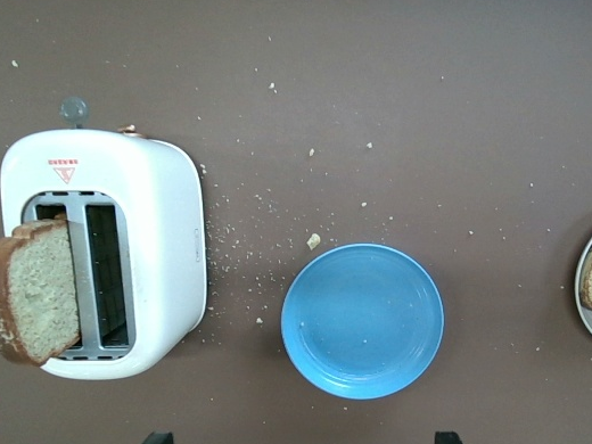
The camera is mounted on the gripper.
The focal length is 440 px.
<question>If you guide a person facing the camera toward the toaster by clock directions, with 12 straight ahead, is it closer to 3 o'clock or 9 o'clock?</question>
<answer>3 o'clock</answer>
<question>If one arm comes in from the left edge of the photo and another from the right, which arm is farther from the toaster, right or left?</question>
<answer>right</answer>
